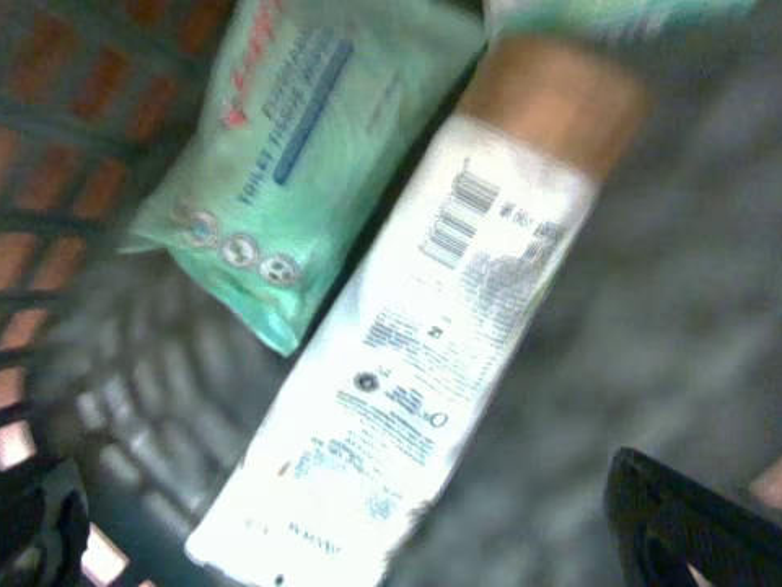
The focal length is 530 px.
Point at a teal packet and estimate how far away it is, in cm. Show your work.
Position in the image: (338, 70)
Endpoints: (210, 81), (383, 188)
Apparent span = √((383 − 210)² + (188 − 81)²) = 203 px
Actual span ≈ 6.9 cm
Distance from the camera = focal length × actual span ÷ apparent span = 530 × 6.9 ÷ 203 = 18.0 cm
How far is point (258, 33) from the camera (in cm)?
17.1
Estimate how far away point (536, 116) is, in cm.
14.1
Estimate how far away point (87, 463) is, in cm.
24.4
